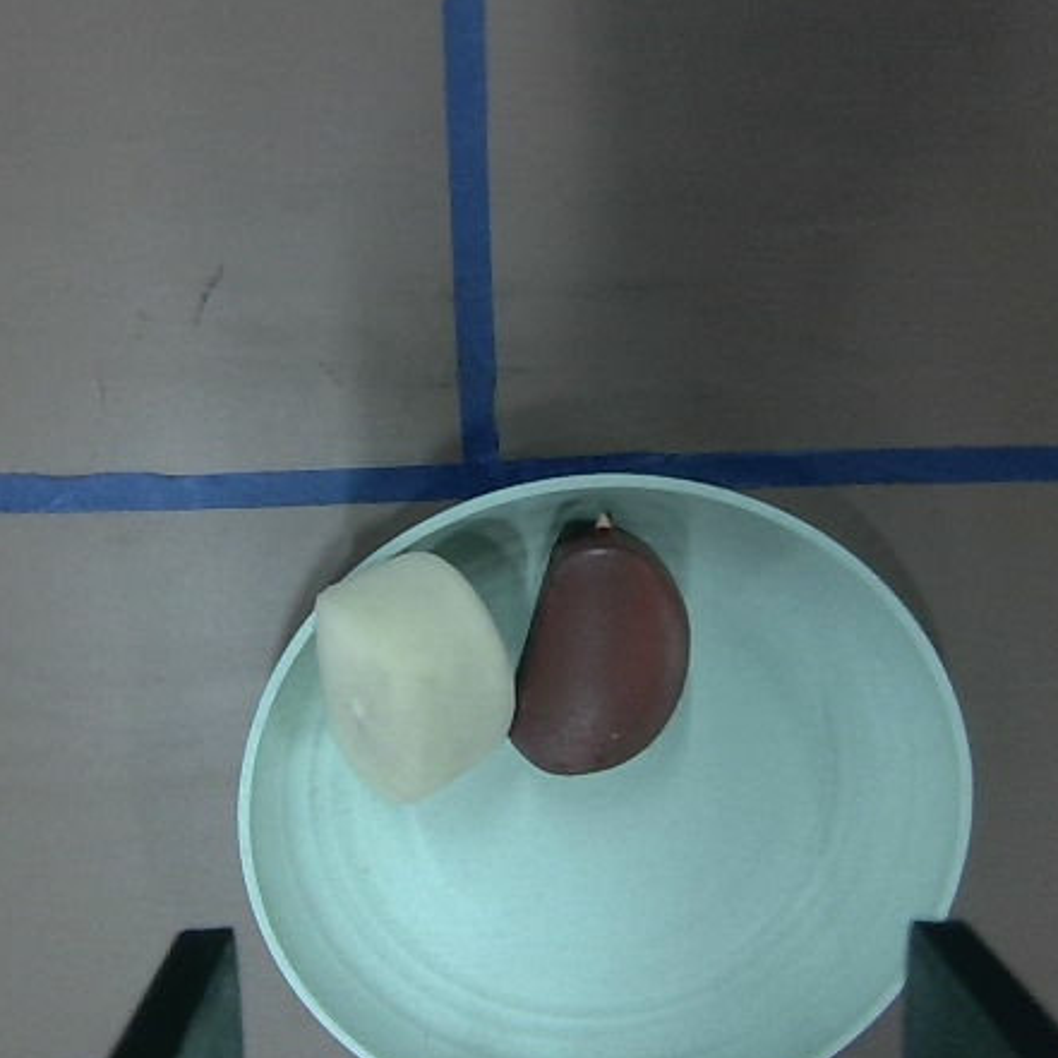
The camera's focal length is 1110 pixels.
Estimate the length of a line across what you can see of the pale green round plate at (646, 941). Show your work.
True size ≈ 19.8 cm
Opposite edges: (241, 800), (970, 800)
Apparent size = 970 - 241 = 729 px
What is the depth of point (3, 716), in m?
0.32
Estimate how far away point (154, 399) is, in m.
0.30
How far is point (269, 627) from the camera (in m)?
0.32
